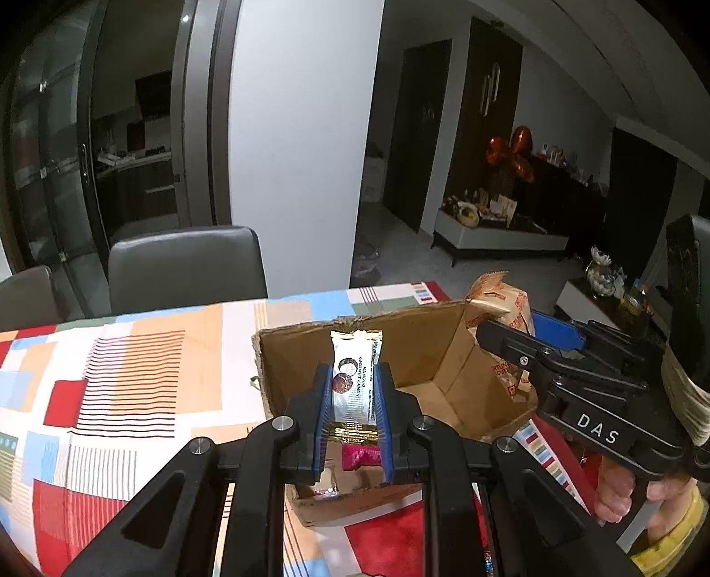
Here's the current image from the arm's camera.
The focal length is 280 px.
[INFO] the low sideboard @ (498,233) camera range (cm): 221.3
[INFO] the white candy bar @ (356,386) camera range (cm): 11.7
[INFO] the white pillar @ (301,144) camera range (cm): 103.9
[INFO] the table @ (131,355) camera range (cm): 33.7
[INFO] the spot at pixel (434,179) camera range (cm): 241.6
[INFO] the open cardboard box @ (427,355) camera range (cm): 32.7
